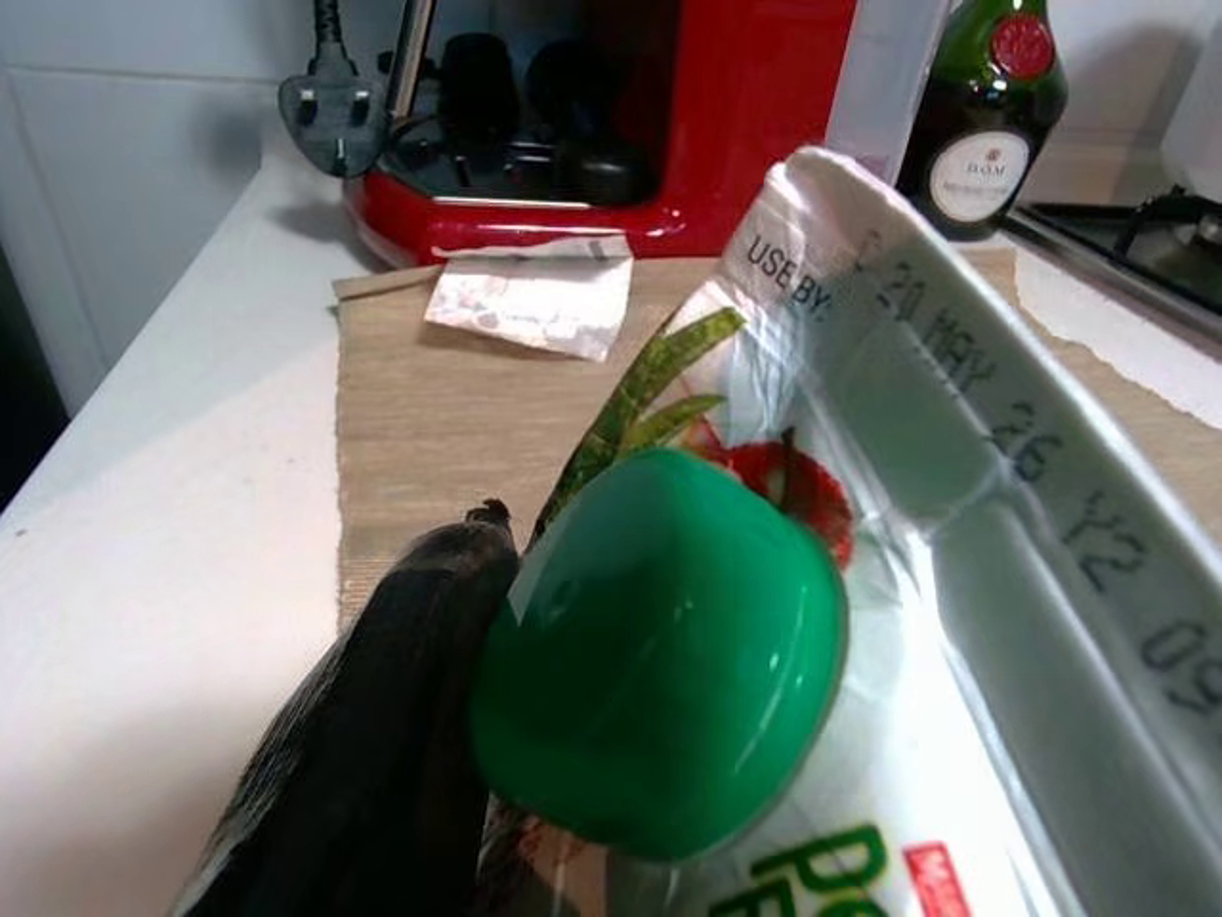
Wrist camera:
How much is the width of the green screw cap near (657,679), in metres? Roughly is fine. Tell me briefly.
The green screw cap near (657,679) measures 0.03 m across.
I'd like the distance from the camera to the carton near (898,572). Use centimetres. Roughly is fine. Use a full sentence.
Along the camera's viewing axis, the carton near (898,572) is 7 cm out.
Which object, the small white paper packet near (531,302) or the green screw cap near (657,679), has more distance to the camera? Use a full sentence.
Of the small white paper packet near (531,302) and the green screw cap near (657,679), the one sitting further away is the small white paper packet.
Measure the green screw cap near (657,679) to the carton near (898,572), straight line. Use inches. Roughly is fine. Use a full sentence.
The 3D distance between the green screw cap near (657,679) and the carton near (898,572) comes to 1 in.
